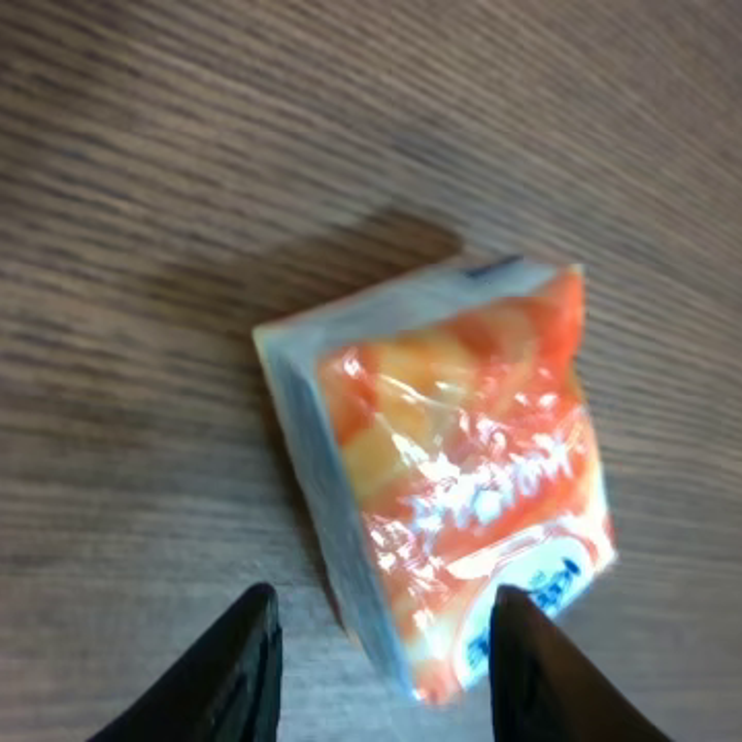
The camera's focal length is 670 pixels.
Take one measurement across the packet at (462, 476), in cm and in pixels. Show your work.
True size ≈ 5.4 cm
Endpoints: (316, 523), (591, 436)
Apparent size = √((591 − 316)² + (523 − 436)²) = 288 px
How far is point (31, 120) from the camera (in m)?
0.094
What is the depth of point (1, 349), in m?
0.098
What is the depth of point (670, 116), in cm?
15.6
